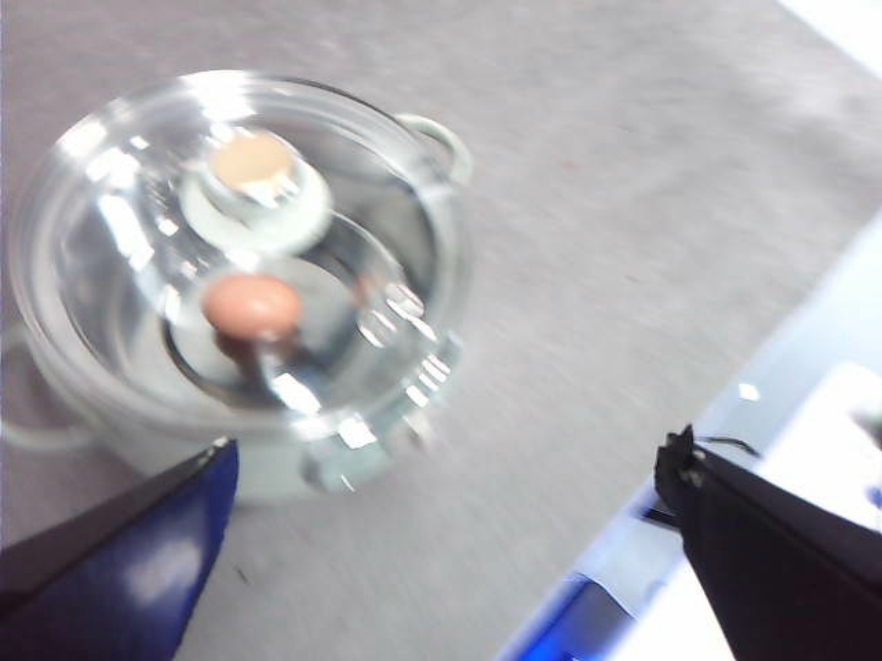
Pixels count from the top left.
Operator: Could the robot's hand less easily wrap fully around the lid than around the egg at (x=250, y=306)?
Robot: yes
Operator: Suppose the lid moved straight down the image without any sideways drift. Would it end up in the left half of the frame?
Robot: yes
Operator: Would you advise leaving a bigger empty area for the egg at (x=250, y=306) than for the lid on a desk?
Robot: no
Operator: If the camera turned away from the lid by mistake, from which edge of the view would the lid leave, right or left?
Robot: left
